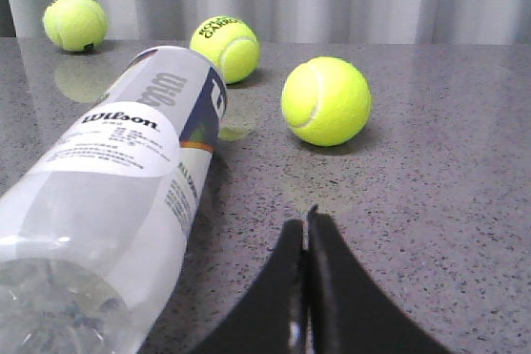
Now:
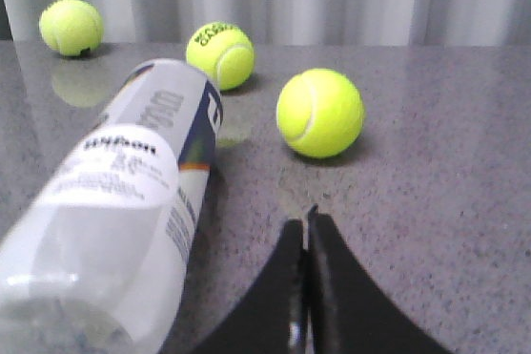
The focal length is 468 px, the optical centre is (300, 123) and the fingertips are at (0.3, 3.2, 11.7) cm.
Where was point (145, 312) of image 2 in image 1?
[141, 278]
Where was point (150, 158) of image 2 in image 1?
[150, 132]
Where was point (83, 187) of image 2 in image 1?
[79, 155]
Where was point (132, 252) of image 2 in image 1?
[129, 218]
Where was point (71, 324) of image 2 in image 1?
[62, 290]
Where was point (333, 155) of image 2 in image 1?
[339, 143]
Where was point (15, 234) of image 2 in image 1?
[7, 198]
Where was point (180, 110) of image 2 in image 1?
[183, 91]
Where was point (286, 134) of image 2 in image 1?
[291, 120]
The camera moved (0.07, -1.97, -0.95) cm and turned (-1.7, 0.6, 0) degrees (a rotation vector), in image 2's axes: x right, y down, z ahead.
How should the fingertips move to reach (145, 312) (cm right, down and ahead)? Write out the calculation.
In image 1: (141, 278)
Lens distortion: small
With the camera's turn undone = (141, 278) rotated by (1.7, -0.6, 0) degrees = (137, 263)
Shift in y = 263 − 312 = -49 px
Pixels from centre = 263 − 123 = 140 px
Depth = (focal length × move down − pixels from centre × move ahead) ÷ shift = (468 × (-1.97) − 140 × (-0.95)) ÷ (-49) = (-921.96 − (-133)) ÷ (-49) = -788.96 ÷ (-49) = 16.1 cm
Right of the camera = (x − centre x) × depth ÷ focal length = (145 − 300) × 16.1 ÷ 468 = -5.3 cm
Down from the camera = (y − centre y) × depth ÷ focal length = (312 − 123) × 16.1 ÷ 468 = 6.5 cm
From the fingertips = (right, down, depth) − fingertips = (-5.3, 6.5, 16.1) − (0.3, 3.2, 11.7) = (-5.6, 3.3, 4.4) cm
If I closed now, would that point be between the fingertips? no
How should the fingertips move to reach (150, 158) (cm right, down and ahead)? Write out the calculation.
In image 1: (150, 132)
Lens distortion: small
With the camera's turn undone = (150, 132) rotated by (1.7, -0.6, 0) degrees = (145, 118)
Shift in y = 118 − 158 = -40 px
Pixels from centre = 118 − 123 = -5 px
Depth = (focal length × move down − pixels from centre × move ahead) ÷ shift = (468 × (-1.97) − (-5) × (-0.95)) ÷ (-40) = (-921.96 − 4.75) ÷ (-40) = -926.71 ÷ (-40) = 23.2 cm
Right of the camera = (x − centre x) × depth ÷ focal length = (150 − 300) × 23.2 ÷ 468 = -7.4 cm
Down from the camera = (y − centre y) × depth ÷ focal length = (158 − 123) × 23.2 ÷ 468 = 1.7 cm
From the fingertips = (right, down, depth) − fingertips = (-7.4, 1.7, 23.2) − (0.3, 3.2, 11.7) = (-7.7, -1.5, 11.5) cm
If I closed now, would that point be between the fingertips? no
